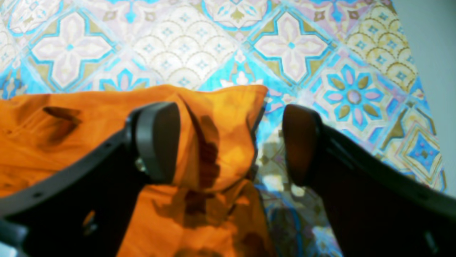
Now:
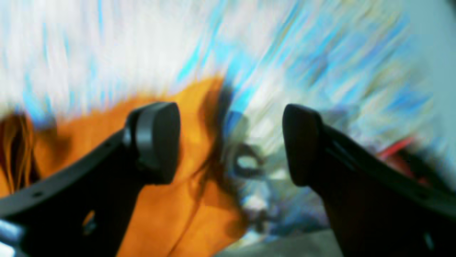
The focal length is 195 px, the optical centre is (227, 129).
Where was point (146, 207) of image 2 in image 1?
[157, 220]
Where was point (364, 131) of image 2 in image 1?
hidden
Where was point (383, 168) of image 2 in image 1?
on the gripper
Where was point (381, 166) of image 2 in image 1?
on the gripper
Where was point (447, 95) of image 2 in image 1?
out of view
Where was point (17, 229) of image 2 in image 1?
on the gripper
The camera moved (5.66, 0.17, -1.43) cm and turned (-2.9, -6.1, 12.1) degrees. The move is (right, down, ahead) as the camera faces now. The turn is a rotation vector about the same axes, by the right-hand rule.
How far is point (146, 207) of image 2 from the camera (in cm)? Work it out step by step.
Same point in image 1: (157, 220)
Lens distortion: small
Corrected for the turn = (157, 220) rotated by (2.9, 6.1, -12.1) degrees = (199, 216)
Disparity in x = 199 - 146 = 53 px
Pixels from centre = 199 - 227 = -28 px
Depth = (focal length · move right - pixels from centre · move ahead) / disparity = (195 · 5.66 - (-28) · (-1.43)) / 53 = (1103.7 - 40.04) / 53 = 1063.66 / 53 = 20.1 cm
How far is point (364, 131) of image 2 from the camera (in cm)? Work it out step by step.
Same point in image 1: hidden, so can't triangulate
Depth ≈ 19.4 cm
